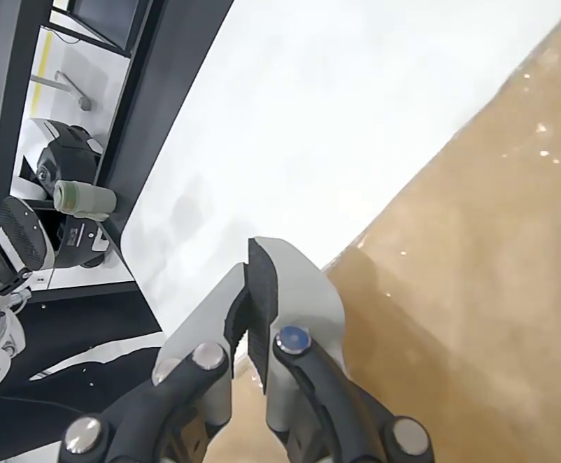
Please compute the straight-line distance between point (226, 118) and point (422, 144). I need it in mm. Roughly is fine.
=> 218
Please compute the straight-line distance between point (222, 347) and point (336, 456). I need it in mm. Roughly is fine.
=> 37
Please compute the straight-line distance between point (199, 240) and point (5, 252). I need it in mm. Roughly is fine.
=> 197
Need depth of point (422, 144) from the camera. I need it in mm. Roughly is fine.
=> 265
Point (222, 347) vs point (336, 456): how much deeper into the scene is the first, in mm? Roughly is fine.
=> 25
